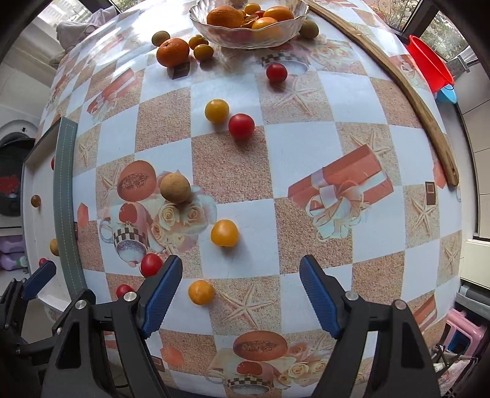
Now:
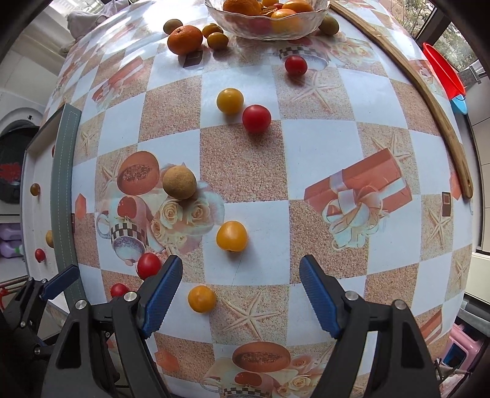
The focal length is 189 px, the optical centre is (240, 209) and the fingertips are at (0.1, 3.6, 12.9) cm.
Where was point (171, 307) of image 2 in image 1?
[172, 305]
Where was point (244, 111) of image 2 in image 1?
[230, 120]
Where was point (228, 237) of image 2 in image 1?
[221, 234]
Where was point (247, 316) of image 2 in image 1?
[243, 307]
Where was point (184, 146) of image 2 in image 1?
[177, 154]
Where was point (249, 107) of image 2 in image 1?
[234, 116]
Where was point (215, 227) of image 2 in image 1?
[209, 226]
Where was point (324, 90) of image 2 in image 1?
[304, 94]
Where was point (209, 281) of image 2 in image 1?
[207, 276]
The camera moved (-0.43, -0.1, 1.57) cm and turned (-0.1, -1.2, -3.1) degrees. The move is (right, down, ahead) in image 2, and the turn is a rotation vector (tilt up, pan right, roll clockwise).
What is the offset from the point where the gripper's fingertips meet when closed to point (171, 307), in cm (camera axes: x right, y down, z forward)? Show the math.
Match in image 1: (172, 305)
Lens distortion: too large to triangulate
Estimated depth ≈ 14.6 cm
Right of the camera ≈ -6.2 cm
Down from the camera ≈ 8.9 cm
From the fingertips = (right, down, depth) - fingertips = (-6.2, 8.9, 14.6) - (0.1, 3.6, 12.9) = (-6.3, 5.3, 1.7) cm
If I closed now, would that point be between the fingertips? no
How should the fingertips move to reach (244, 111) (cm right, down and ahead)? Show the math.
Match in image 1: (230, 120)
Lens distortion: too large to triangulate
Estimated depth ≈ 12.3 cm
Right of the camera ≈ 0.3 cm
Down from the camera ≈ -7.0 cm
From the fingertips = (right, down, depth) - fingertips = (0.3, -7.0, 12.3) - (0.1, 3.6, 12.9) = (0.2, -10.6, -0.6) cm
If I closed now, would that point be between the fingertips? no
